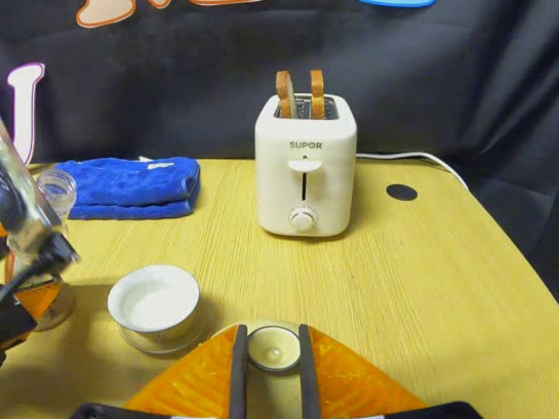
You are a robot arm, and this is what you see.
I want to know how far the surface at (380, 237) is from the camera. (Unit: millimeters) ~458 millimeters
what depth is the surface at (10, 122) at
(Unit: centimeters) ~63.1 centimeters
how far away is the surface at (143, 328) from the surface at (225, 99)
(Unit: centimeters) ~51.8 centimeters
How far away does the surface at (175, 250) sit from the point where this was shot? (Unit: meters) ~0.440 meters
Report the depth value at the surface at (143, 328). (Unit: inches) ~10.2 inches
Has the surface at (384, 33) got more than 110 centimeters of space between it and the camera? no
